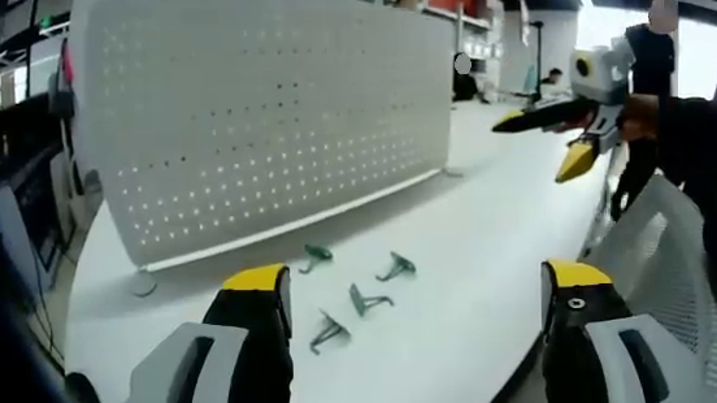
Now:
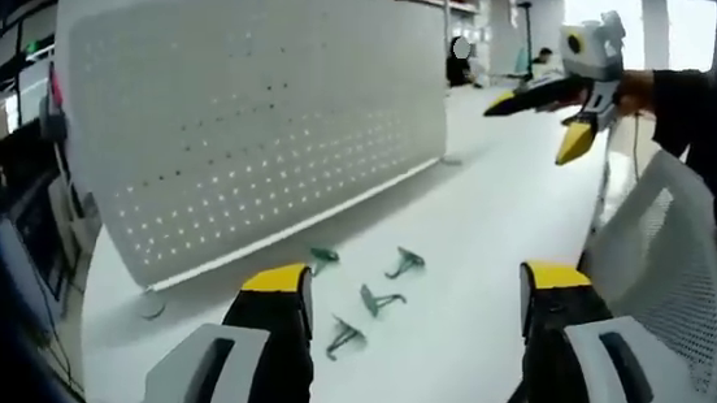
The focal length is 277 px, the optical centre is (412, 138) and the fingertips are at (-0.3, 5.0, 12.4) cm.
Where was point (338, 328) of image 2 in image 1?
[324, 323]
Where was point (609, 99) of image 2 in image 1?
[613, 122]
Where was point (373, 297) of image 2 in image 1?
[361, 297]
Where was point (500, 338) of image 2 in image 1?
[494, 345]
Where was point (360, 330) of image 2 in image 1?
[346, 328]
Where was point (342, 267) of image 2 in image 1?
[335, 265]
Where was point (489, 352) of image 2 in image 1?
[481, 359]
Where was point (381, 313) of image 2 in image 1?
[367, 314]
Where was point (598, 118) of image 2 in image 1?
[600, 140]
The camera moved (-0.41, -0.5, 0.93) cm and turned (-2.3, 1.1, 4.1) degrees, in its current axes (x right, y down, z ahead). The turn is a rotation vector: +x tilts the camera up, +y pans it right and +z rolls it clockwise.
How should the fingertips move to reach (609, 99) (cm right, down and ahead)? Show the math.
Match in image 1: (613, 122)
Lens distortion: too large to triangulate
Estimated depth ≈ 23.4 cm
Right of the camera ≈ 20.7 cm
Down from the camera ≈ -4.1 cm
Offset = (right, down, depth) − fingertips = (20.7, -4.1, 23.4) − (-0.3, 5.0, 12.4) = (21.0, -9.1, 11.0) cm
Would closing now pinch that exact spot? no
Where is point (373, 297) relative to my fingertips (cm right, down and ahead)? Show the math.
Match in image 1: (361, 297)
Lens distortion: too large to triangulate
Estimated depth ≈ 26.0 cm
Right of the camera ≈ -4.2 cm
Down from the camera ≈ 17.0 cm
Offset = (right, down, depth) − fingertips = (-4.2, 17.0, 26.0) − (-0.3, 5.0, 12.4) = (-3.9, 12.0, 13.6) cm
Would closing now pinch that exact spot? no
